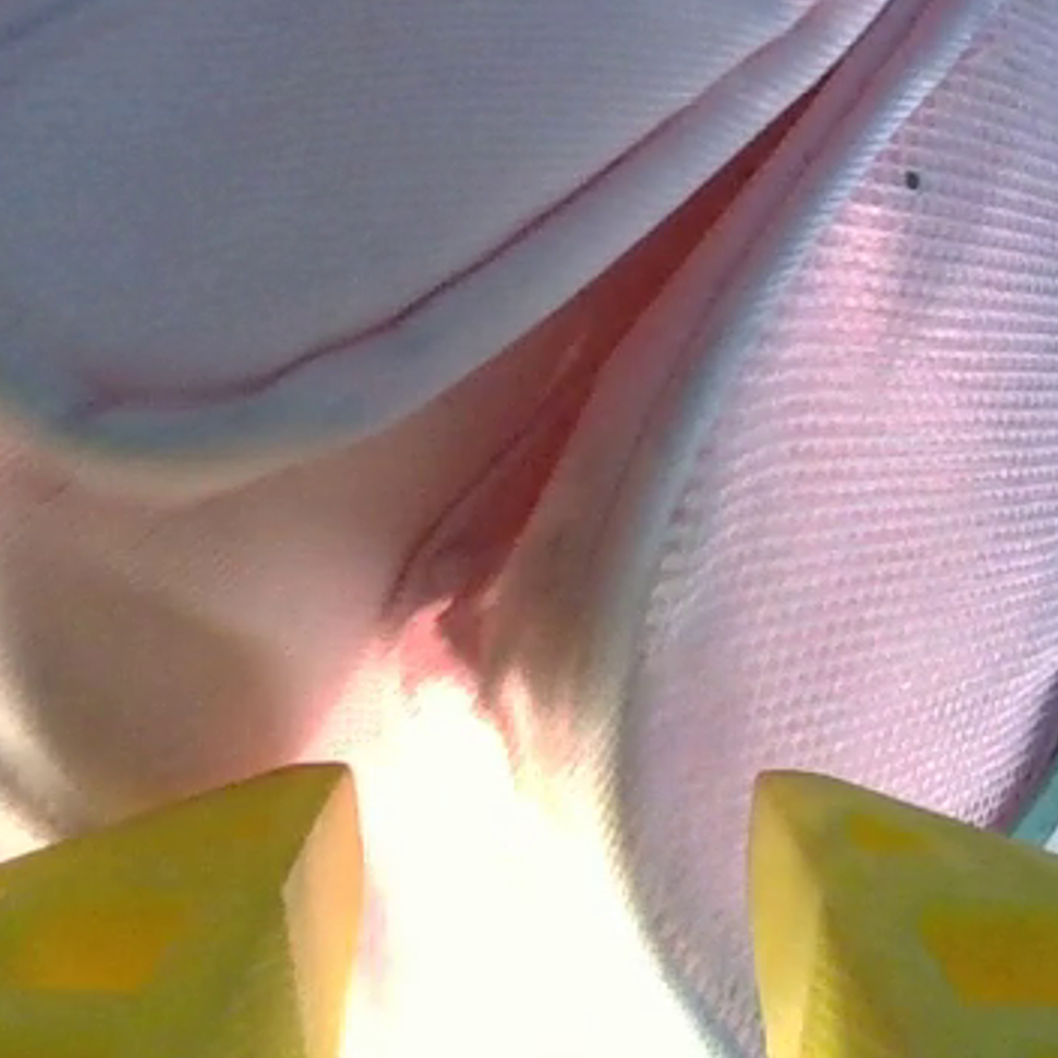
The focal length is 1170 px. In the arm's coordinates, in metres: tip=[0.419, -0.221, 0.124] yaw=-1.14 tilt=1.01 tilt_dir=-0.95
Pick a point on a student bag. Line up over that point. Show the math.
Student bag: pixel (479, 133)
Spot straight below the gripper: (289, 721)
Offset right in the picture ≈ 0.026 m
Offset up in the picture ≈ 0.052 m
Picture right, in the arm's axes = (cos(yaw), sin(yaw)) = (cos(-1.14), sin(-1.14)) = (0.418, -0.909)
Picture up, in the arm's axes = (-sin(yaw), cos(yaw)) = (0.909, 0.418)
Move = offset right × picture right + offset up × picture up = 0.026 × (0.418, -0.909) + 0.052 × (0.909, 0.418) = (0.058, -0.002) m
New position = tip + move = (0.419, -0.221) + (0.058, -0.002) = (0.477, -0.223) m
Distance to move = √(0.058² + (-0.002)²) = 0.058 m
Lined up before moving (within 0.02 m)? 0.058 ≥ 0.02, so no
